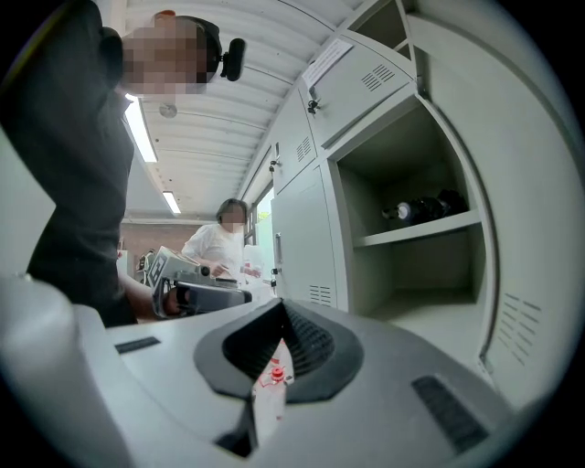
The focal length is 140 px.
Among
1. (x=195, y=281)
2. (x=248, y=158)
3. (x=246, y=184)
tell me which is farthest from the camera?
(x=246, y=184)

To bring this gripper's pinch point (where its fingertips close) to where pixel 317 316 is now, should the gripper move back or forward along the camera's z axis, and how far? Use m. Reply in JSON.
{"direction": "back", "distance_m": 0.029}

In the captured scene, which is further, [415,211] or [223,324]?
[415,211]

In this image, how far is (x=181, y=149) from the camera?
163.7 cm

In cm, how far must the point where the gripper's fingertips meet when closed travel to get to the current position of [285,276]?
35.4

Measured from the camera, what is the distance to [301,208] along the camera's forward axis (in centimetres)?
40.8

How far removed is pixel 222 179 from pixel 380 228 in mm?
3048

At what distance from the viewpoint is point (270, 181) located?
2520mm

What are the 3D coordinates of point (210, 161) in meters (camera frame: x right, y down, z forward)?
(-1.417, -1.265, 2.080)

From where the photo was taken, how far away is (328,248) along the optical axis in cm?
31.9

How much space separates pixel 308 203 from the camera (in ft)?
1.25

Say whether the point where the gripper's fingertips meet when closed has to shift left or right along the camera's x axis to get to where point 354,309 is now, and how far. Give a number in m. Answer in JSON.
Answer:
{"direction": "right", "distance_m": 0.147}

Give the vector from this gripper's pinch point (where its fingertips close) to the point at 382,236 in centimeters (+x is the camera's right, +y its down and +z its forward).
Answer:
(19.8, -4.6, 15.1)

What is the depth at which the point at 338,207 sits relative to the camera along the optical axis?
0.997 feet

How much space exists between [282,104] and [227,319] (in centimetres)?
197.3

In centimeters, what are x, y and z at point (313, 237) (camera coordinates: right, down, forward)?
(6.0, 1.1, 36.0)

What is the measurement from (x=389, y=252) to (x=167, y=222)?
5.09 metres

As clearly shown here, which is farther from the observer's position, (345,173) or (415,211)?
(345,173)

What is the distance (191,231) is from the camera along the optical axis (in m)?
3.83

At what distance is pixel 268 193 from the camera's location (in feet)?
9.30

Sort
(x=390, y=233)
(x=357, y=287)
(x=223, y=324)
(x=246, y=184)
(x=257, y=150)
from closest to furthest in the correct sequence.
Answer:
1. (x=223, y=324)
2. (x=390, y=233)
3. (x=357, y=287)
4. (x=257, y=150)
5. (x=246, y=184)

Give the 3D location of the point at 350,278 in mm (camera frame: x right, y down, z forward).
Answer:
(129, 98, 278)

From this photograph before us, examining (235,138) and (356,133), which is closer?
(356,133)

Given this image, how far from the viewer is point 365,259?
1.099 ft

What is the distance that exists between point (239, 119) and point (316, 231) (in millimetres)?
1984

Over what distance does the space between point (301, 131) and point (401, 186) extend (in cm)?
45.8

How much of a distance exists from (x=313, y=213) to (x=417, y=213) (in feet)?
0.78
